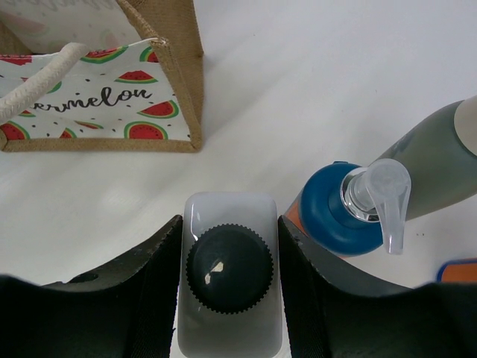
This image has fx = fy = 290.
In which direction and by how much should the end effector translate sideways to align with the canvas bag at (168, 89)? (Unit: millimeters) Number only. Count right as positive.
-53
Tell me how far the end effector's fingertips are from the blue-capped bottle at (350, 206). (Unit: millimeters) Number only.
60
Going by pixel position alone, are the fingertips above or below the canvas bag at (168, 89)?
below
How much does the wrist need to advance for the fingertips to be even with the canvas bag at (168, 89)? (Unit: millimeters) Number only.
128
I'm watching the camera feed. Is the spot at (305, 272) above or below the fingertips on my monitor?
below
